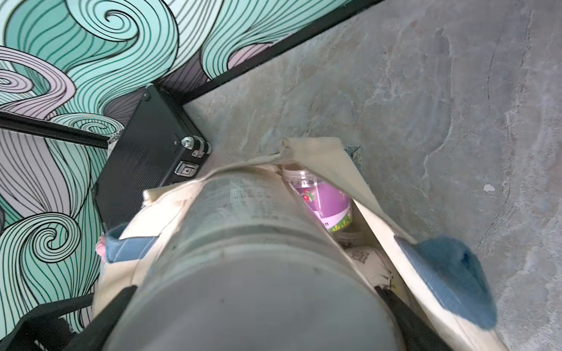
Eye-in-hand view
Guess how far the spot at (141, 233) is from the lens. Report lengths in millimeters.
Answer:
207 millimeters
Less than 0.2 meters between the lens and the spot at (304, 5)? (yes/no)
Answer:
No
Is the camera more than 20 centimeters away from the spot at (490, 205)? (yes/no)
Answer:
Yes
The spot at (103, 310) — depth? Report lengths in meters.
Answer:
0.081 meters
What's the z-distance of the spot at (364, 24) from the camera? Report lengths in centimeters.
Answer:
36.0 centimeters
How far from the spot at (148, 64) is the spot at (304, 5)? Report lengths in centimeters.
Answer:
31.1 centimeters
